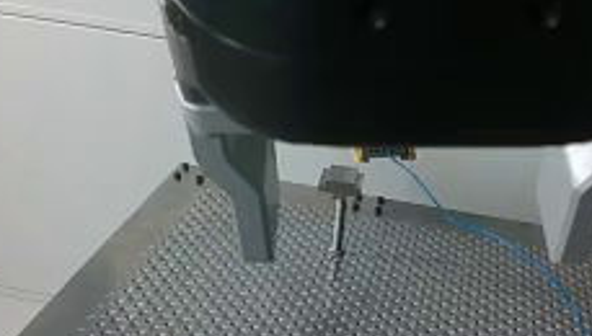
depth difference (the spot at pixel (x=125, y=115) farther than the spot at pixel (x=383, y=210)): 61.0 centimeters.
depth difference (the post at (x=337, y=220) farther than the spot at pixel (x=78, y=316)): 11.8 centimeters.
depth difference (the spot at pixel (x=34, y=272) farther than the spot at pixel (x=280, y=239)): 92.6 centimeters.
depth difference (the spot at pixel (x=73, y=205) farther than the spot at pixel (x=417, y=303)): 92.0 centimeters.
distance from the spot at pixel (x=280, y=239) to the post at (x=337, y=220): 7.9 centimeters.
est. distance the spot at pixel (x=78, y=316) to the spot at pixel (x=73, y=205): 101.1 centimeters.
